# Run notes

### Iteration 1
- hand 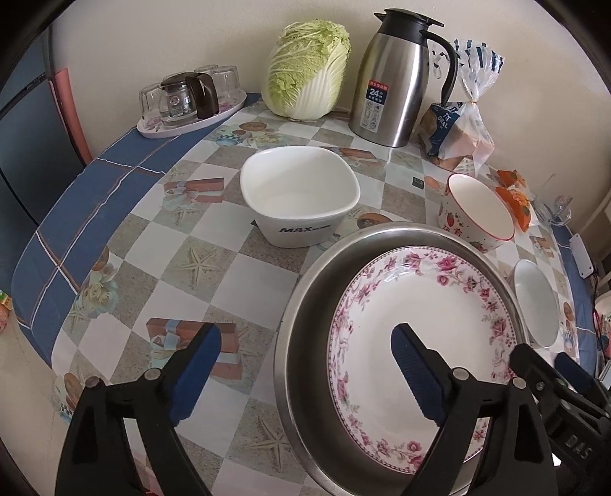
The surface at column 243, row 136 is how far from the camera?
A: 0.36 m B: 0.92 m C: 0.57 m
A
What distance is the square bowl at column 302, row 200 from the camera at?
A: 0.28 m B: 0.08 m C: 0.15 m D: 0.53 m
A
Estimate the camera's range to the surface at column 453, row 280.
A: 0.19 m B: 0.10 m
A
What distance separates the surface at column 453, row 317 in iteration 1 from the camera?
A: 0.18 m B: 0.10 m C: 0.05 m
A

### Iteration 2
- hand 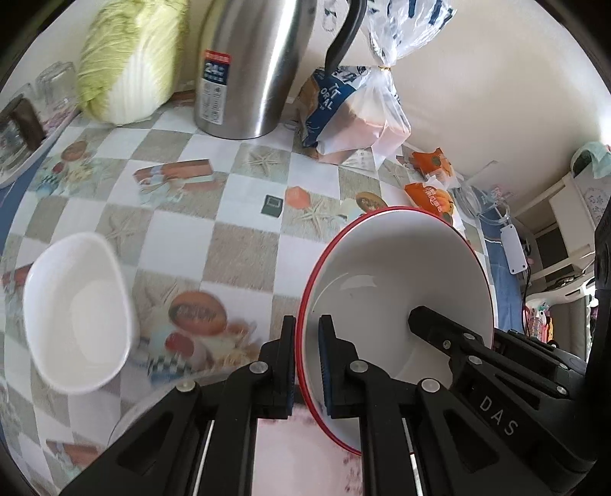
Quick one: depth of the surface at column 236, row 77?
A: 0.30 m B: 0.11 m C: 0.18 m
C
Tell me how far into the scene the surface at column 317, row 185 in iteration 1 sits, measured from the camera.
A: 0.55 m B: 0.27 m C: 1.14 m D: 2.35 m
B
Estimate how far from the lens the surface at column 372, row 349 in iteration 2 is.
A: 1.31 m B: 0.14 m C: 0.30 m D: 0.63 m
B
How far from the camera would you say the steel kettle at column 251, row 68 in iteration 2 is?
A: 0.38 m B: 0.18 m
B
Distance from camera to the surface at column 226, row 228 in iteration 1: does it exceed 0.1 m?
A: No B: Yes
B
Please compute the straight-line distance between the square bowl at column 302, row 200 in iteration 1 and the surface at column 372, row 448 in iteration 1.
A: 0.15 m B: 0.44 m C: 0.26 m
C
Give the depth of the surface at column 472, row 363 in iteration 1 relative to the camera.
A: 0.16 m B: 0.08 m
A
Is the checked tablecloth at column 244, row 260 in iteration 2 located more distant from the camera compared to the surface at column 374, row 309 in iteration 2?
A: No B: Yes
B
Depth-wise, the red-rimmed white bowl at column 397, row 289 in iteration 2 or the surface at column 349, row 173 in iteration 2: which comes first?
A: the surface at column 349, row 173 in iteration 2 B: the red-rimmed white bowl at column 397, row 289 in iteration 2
B
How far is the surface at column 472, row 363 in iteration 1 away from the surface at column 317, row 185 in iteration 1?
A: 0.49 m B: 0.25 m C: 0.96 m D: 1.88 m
B
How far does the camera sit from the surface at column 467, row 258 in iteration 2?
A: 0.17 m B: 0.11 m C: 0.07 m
B
